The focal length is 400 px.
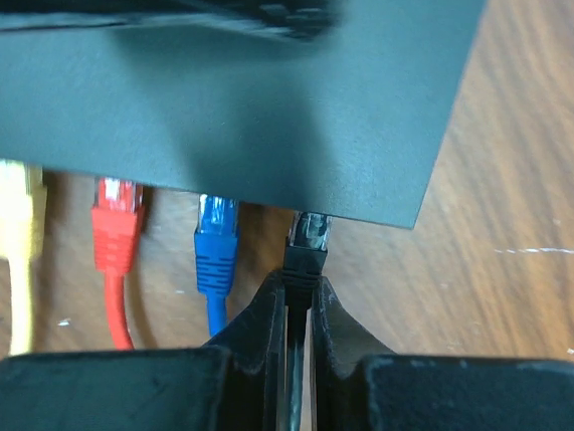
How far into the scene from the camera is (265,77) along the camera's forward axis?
3.92 inches

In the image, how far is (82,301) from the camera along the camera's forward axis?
5.90 inches

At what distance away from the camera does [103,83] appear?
99 mm

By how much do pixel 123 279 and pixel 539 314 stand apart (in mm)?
170

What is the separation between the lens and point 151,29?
96mm

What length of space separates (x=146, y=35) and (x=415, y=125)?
0.232ft

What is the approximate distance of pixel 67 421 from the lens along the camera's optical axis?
31 millimetres

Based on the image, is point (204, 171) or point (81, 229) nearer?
point (204, 171)

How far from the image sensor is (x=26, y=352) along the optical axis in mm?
145

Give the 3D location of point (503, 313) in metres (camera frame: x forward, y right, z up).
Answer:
(0.165, 0.093, -0.042)

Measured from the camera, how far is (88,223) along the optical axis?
0.455ft

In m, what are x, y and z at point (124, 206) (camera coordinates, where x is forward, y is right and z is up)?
(0.120, -0.049, 0.003)

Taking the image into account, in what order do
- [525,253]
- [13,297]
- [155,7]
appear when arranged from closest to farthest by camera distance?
[155,7] → [13,297] → [525,253]

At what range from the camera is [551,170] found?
0.465ft

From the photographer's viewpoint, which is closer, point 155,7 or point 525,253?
point 155,7

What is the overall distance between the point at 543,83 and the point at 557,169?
3.3 centimetres

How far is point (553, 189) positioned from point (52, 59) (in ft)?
0.544

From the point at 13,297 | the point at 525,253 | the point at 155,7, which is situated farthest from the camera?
the point at 525,253

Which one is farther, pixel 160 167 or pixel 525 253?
pixel 525 253

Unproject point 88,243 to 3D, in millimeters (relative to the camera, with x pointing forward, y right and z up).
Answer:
(141, -70, -10)

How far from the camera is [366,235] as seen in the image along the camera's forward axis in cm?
14.7

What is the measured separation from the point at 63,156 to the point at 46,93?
0.051 feet

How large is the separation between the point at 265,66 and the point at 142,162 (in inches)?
1.60
